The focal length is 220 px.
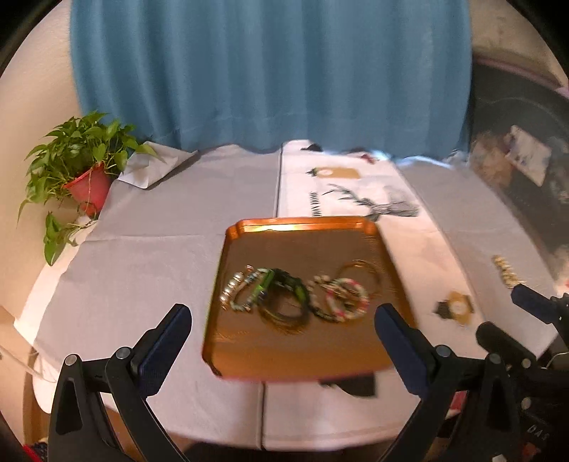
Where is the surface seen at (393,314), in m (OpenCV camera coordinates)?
(0.053, 0.035, 0.092)

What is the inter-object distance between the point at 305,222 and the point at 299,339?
0.658ft

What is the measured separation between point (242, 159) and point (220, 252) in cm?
36.2

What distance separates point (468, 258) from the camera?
0.964 ft

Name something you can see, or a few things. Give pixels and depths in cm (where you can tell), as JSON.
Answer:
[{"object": "dark green watch", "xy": [285, 298], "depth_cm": 27.9}, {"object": "gold bangle", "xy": [359, 272]}, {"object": "copper tray", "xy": [302, 227], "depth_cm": 37.2}, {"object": "grey cloth", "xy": [149, 256], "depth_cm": 34.6}, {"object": "pearl bracelet", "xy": [233, 288]}]

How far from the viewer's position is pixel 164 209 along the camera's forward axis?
17.70 inches

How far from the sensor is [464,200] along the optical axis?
0.420 meters

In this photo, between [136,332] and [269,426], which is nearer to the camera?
[269,426]

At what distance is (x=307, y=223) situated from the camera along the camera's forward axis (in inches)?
14.65

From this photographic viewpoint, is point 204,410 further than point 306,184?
No

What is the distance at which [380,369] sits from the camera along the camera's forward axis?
0.198 meters

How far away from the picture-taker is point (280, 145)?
0.607 metres

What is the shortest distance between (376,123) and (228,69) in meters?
0.439

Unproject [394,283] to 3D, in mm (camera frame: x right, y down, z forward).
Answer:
(157, 59, 277)

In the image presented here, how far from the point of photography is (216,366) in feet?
0.705

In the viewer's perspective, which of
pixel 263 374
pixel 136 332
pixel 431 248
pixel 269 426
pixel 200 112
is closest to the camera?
pixel 269 426

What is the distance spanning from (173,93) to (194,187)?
0.990 feet

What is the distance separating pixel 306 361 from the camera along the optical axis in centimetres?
21.7
